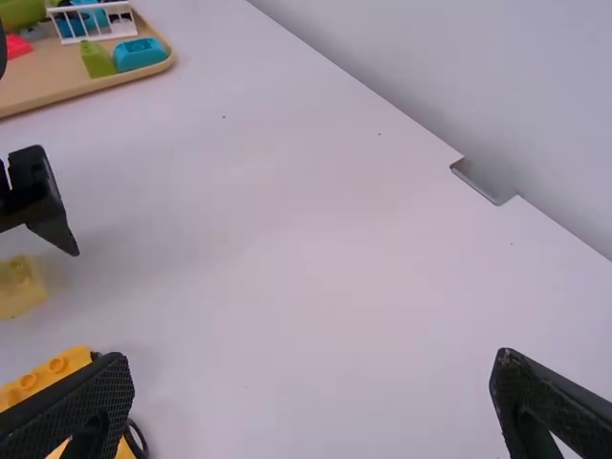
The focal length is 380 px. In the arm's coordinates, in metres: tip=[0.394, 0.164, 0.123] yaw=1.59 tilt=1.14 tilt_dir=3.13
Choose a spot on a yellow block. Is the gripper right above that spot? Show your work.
Yellow block: pixel (19, 288)
Where the gripper would land: below the image
Gap right in the image ≈ -0.197 m
Gap up in the image ≈ 0.103 m
Image right, in the arm's axes = (cos(yaw), sin(yaw)) = (cos(1.59), sin(1.59)) = (-0.019, 1.000)
Image up, in the arm's axes = (-sin(yaw), cos(yaw)) = (-1.000, -0.019)
Move = gap right × image right + gap up × image up = -0.197 × (-0.019, 1.000) + 0.103 × (-1.000, -0.019) = (-0.099, -0.199) m
New position = tip + move = (0.394, 0.164) + (-0.099, -0.199) = (0.295, -0.035) m
Distance to move = √((-0.099)² + (-0.199)²) = 0.222 m
Lined up (within 0.02 m)? 0.222 ≥ 0.02, so no
